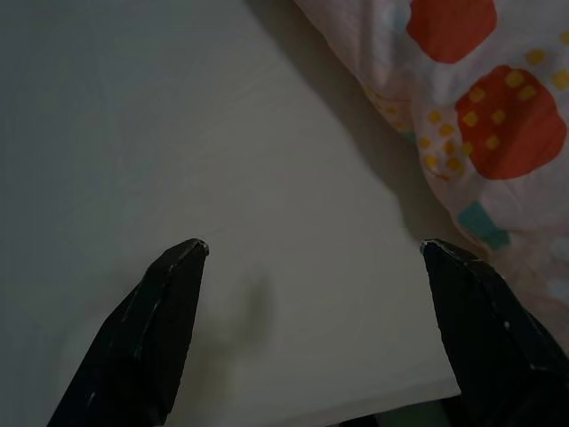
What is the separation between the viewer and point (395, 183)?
32.7cm

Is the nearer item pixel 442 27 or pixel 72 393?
pixel 72 393

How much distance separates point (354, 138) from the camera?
348mm

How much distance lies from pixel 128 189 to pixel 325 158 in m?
0.20

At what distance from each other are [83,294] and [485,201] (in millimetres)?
344

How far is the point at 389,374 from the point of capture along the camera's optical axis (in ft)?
0.94

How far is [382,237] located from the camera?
1.032 feet

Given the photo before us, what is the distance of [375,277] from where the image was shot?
0.31 metres

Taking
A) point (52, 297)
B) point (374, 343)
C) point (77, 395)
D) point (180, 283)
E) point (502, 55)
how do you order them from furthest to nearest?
point (52, 297)
point (374, 343)
point (502, 55)
point (180, 283)
point (77, 395)

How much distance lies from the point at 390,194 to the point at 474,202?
3.86 inches

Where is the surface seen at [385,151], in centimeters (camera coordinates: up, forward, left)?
(5.6, 33.7, -9.2)

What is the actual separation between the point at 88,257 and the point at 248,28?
300 millimetres

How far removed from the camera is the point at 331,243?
1.049 ft

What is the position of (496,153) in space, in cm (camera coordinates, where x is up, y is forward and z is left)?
(3.5, 21.8, -12.6)

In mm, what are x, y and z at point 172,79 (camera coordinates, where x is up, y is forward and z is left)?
(148, 406, 128)

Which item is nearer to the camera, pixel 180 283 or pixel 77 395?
pixel 77 395

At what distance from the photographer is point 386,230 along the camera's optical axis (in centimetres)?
31.6

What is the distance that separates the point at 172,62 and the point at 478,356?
42.9cm

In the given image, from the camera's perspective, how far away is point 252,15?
1.371ft

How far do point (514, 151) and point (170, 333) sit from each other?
0.706 feet

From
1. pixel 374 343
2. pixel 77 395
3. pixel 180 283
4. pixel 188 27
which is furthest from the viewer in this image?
pixel 188 27

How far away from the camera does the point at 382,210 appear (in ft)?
1.06

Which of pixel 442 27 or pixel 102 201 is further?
pixel 102 201
